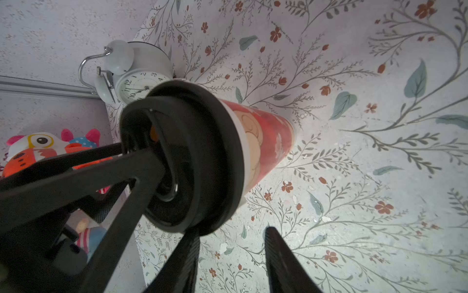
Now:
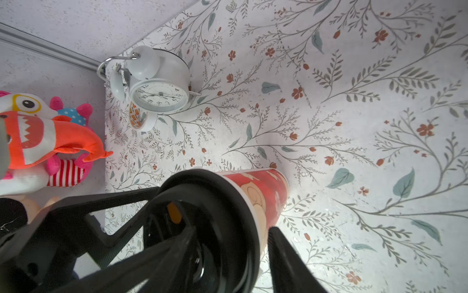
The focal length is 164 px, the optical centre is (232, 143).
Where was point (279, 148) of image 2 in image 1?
[272, 99]
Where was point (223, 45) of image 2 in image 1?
[194, 22]
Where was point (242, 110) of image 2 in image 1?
[227, 76]
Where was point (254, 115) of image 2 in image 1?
[239, 76]
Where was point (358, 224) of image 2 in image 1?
[374, 146]
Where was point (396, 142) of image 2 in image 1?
[394, 38]
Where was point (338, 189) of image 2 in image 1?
[343, 117]
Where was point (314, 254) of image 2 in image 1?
[335, 196]
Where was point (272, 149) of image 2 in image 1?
[265, 103]
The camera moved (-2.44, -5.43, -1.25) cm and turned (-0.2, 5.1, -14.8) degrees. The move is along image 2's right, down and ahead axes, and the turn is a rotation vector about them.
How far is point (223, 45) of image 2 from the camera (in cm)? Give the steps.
Match in image 1: (194, 22)
Lens distortion: small, but non-square pixels can throw off triangulation
Depth: about 32.0 cm
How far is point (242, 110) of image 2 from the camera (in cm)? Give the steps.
Match in image 1: (227, 76)
Lens distortion: small, but non-square pixels can throw off triangulation
Depth: about 29.5 cm
